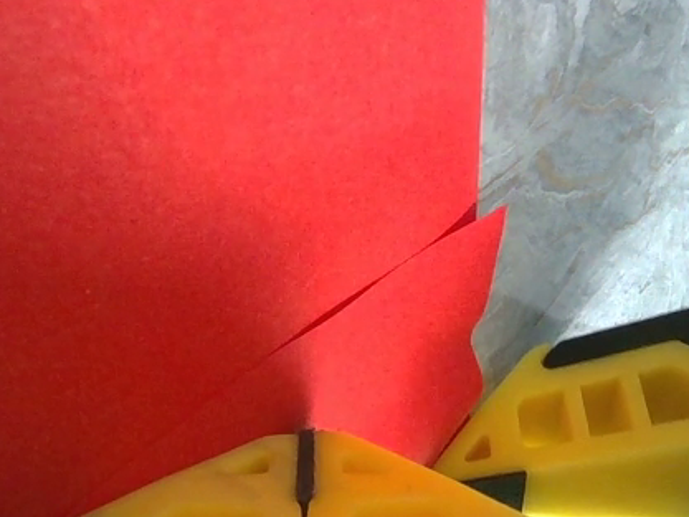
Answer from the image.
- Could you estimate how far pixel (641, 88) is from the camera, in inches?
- 6.1 in
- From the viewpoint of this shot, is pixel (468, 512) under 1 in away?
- no
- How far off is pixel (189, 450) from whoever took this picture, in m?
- 0.076 m
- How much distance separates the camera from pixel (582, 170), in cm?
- 14.5 cm
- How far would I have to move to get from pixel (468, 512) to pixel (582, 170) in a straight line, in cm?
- 9.6 cm
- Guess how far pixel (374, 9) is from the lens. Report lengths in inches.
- 2.8 in
